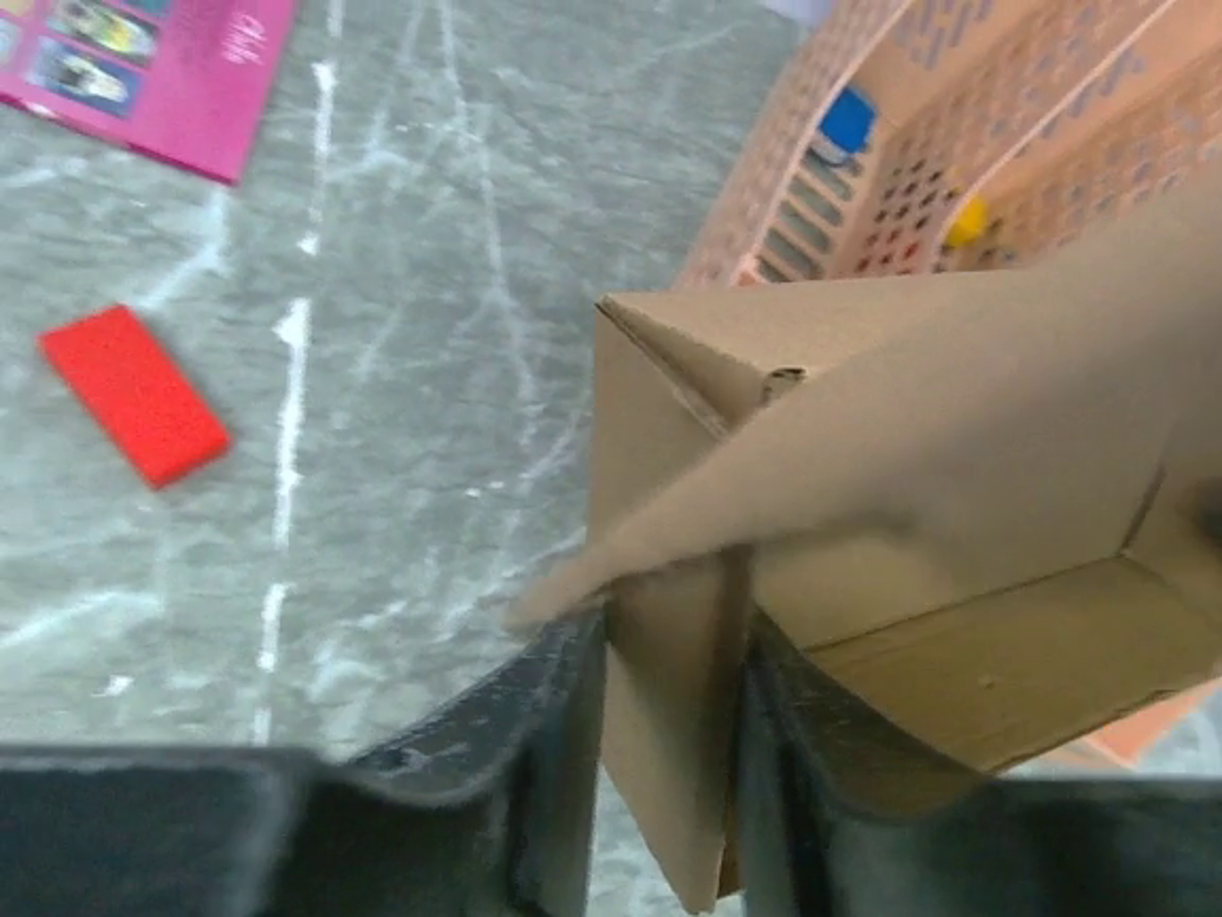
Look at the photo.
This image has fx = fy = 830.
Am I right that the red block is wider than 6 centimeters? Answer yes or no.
No

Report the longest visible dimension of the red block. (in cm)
5.9

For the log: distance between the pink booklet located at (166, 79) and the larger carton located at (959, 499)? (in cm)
32.6

